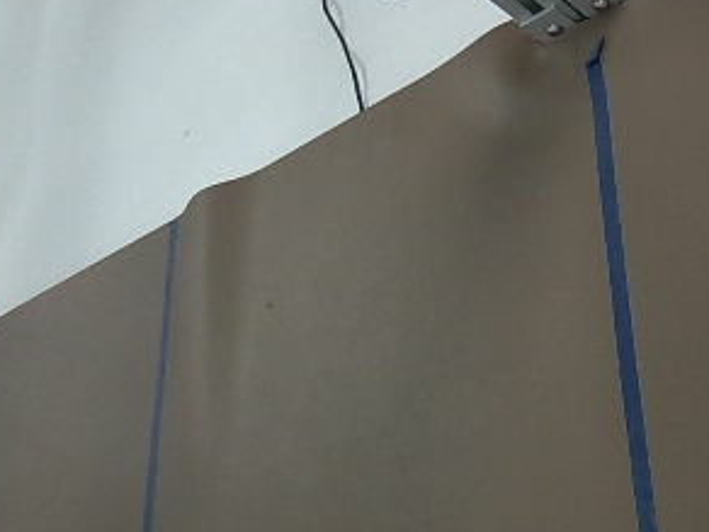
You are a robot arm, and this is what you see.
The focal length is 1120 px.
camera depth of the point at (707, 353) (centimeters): 51
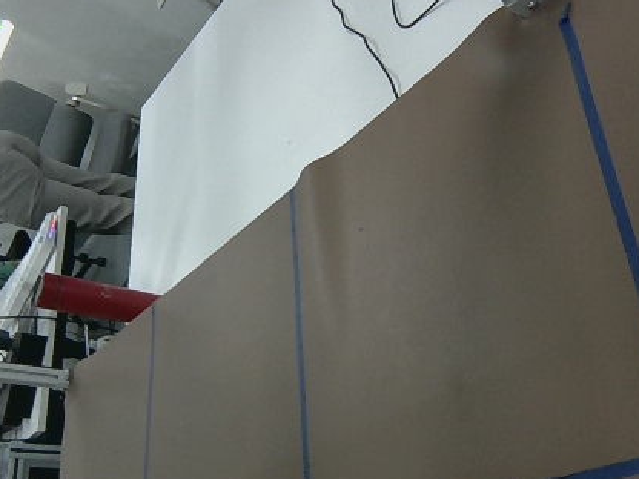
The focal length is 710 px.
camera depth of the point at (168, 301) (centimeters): 111
